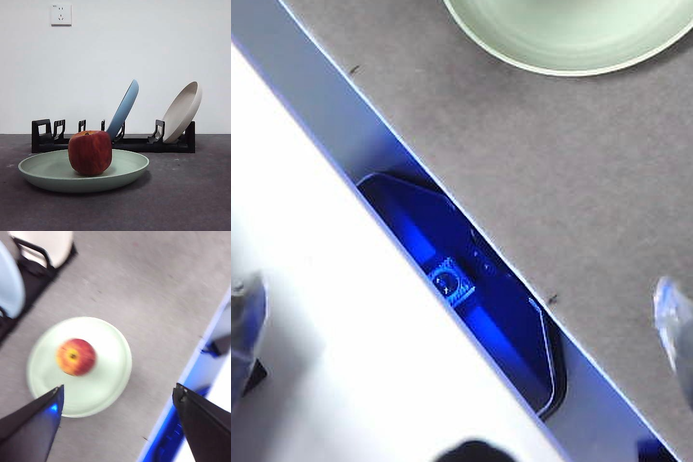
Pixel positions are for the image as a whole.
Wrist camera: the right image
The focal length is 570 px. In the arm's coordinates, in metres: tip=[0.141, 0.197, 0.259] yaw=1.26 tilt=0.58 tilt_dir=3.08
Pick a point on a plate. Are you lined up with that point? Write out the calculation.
Plate: pixel (557, 21)
Going straight down, the gripper lands at: (521, 292)
Offset right in the image ≈ 0.027 m
Offset up in the image ≈ 0.187 m
Image right, in the arm's axes = (cos(yaw), sin(yaw)) = (cos(1.26), sin(1.26)) = (0.306, 0.952)
Image up, in the arm's axes = (-sin(yaw), cos(yaw)) = (-0.952, 0.306)
Move = offset right × image right + offset up × image up = 0.027 × (0.306, 0.952) + 0.187 × (-0.952, 0.306) = (-0.170, 0.083) m
Target = tip + move = (0.141, 0.197) + (-0.170, 0.083) = (-0.029, 0.280) m
Length of the move = √((-0.170)² + 0.083²) = 0.189 m
Lined up (within 0.02 m)? 0.189 ≥ 0.02, so no
